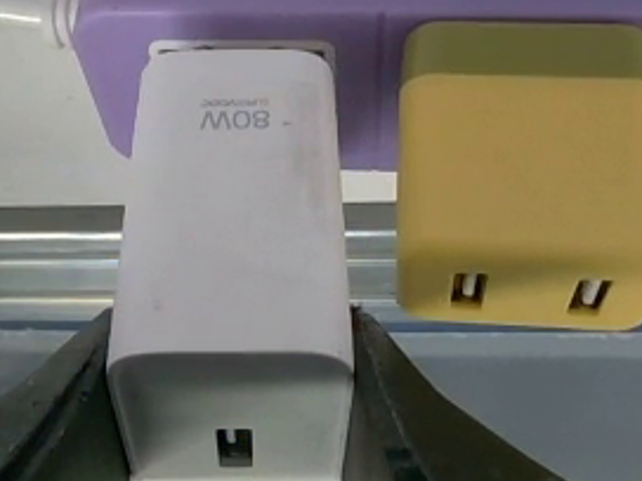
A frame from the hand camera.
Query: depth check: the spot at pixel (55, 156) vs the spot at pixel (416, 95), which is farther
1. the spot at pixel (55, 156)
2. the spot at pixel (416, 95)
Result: 1.
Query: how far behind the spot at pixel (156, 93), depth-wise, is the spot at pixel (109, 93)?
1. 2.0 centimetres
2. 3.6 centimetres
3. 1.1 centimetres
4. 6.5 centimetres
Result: 2.
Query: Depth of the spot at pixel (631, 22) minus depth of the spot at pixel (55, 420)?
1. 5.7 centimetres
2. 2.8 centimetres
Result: 1.
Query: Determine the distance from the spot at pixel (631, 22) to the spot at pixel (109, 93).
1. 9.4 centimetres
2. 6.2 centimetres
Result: 1.
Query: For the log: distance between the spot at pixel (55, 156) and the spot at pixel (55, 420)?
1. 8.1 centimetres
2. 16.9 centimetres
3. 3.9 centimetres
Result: 2.
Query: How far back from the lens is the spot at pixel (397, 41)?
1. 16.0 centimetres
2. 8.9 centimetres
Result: 1.
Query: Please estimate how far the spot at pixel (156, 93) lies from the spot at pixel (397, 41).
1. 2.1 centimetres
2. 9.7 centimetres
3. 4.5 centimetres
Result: 3.
